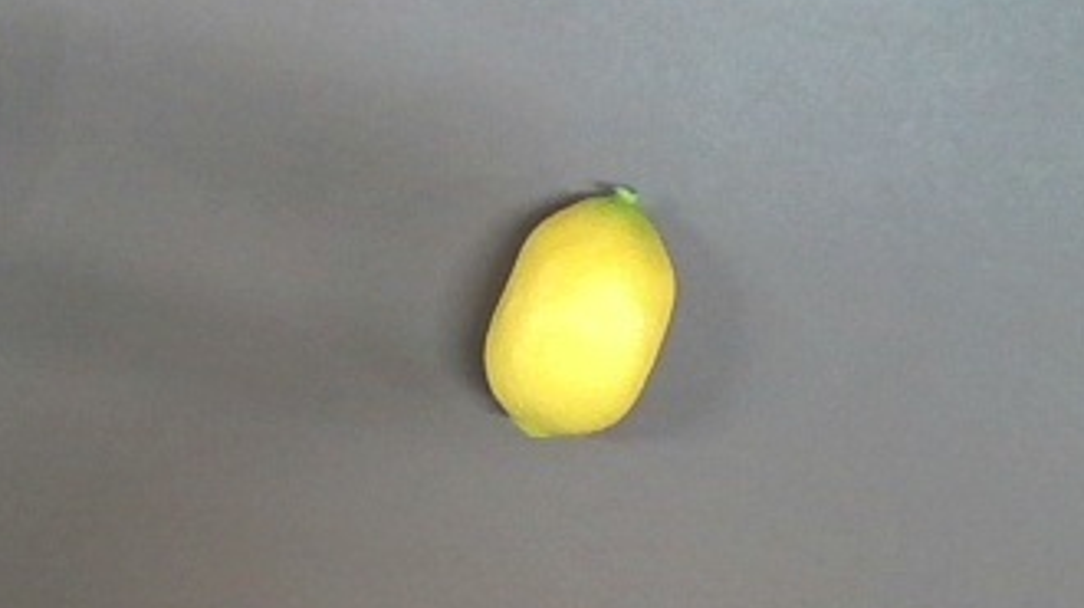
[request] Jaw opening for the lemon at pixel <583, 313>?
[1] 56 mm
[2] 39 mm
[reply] [1]
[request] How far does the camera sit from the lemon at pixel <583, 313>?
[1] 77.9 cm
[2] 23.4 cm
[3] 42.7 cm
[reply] [3]
